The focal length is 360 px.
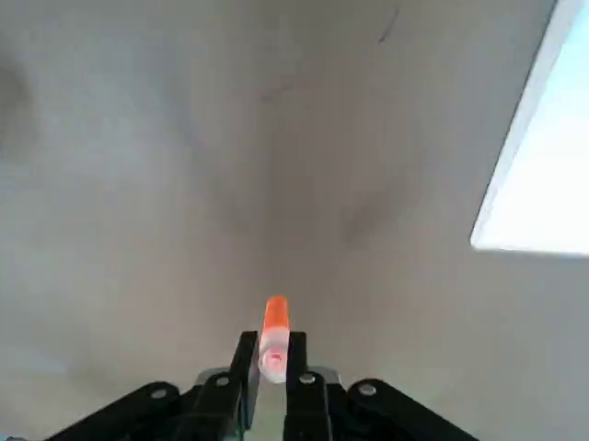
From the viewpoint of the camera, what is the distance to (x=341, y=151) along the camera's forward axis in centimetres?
26.1

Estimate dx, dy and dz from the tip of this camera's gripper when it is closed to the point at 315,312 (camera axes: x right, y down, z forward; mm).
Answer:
(29, 42, 224)

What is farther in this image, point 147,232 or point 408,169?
point 147,232

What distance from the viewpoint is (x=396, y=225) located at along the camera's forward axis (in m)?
0.30

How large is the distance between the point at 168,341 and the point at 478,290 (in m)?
0.36

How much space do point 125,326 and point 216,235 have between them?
0.693 ft

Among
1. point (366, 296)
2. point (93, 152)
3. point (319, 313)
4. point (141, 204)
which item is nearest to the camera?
point (93, 152)

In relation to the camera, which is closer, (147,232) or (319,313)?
(147,232)

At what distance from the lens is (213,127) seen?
0.26 m

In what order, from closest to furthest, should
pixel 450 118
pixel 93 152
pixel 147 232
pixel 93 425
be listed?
pixel 93 425 < pixel 450 118 < pixel 93 152 < pixel 147 232

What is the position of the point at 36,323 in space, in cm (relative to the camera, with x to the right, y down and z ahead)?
(-33.2, 13.1, 45.2)

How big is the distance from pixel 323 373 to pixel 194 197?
0.22 metres

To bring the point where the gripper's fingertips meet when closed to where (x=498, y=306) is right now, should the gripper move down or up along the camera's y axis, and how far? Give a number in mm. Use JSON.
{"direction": "down", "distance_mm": 28}

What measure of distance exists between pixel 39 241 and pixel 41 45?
0.20m

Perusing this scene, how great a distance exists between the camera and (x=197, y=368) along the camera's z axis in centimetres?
48.1

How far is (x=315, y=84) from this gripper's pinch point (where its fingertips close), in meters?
0.17

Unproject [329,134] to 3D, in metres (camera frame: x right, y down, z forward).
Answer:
(0.024, -0.062, 0.254)

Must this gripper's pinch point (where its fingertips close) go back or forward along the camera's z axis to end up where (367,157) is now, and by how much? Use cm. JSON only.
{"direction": "forward", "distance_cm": 10.7}

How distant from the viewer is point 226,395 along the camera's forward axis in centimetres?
10.2

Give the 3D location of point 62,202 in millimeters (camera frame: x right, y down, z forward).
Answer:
(-212, -18, 320)

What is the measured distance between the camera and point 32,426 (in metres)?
0.67

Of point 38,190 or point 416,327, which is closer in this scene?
point 38,190

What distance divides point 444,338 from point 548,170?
21.2 centimetres

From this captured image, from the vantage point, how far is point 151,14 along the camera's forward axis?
217 mm

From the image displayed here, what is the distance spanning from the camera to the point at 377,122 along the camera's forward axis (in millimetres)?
245

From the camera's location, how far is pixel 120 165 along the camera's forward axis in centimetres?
28.9

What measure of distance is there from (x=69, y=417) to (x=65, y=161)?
0.57m
